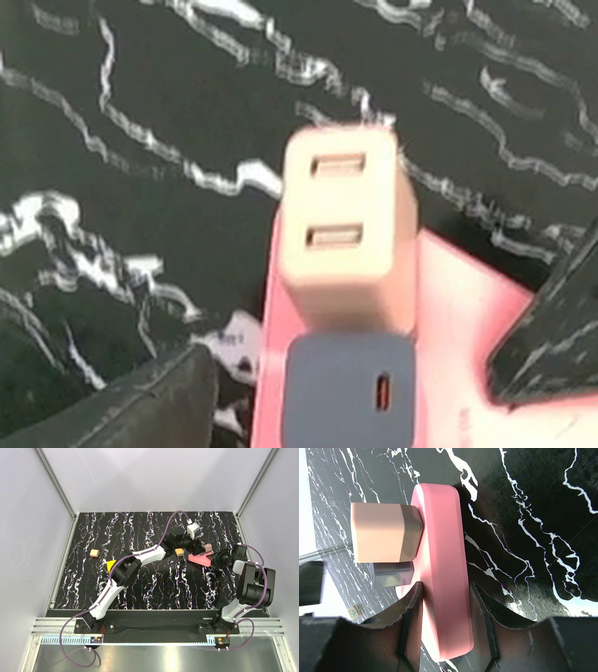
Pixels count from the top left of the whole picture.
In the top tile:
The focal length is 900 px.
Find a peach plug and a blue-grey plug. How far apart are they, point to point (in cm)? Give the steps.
Peach plug: pixel (346, 231), depth ≈ 19.3 cm
Blue-grey plug: pixel (359, 414), depth ≈ 18.6 cm
Offset in the image plane ≈ 3.8 cm
Depth offset = 19.3 - 18.6 = 0.7 cm
Total distance = sqrt(offset in the image plane^2 + depth offset^2) = sqrt(3.8^2 + 0.7^2) = 3.9 cm
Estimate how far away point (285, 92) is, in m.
0.30
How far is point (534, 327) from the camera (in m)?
0.22
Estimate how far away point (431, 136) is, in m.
0.31
